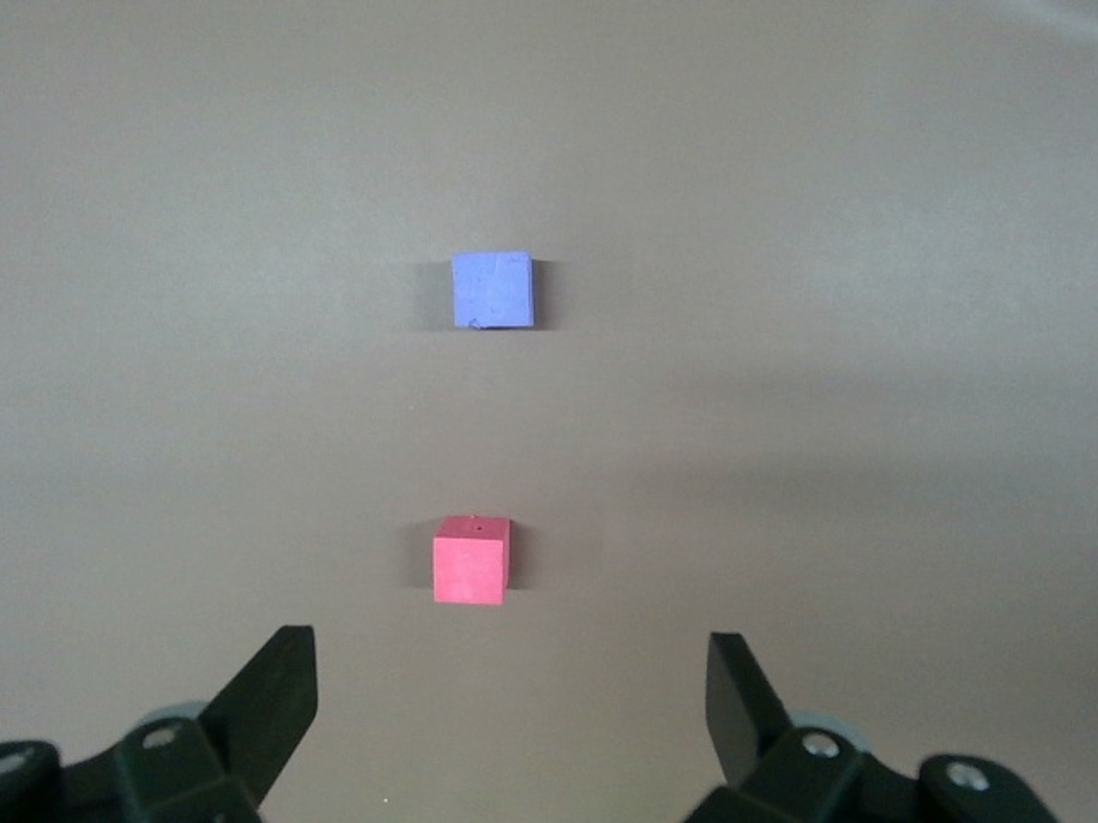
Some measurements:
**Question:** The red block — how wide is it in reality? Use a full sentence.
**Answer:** Measured across, the red block comes to 6.6 cm.

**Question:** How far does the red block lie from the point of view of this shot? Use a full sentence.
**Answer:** In this image, the depth of the red block is roughly 56.9 cm.

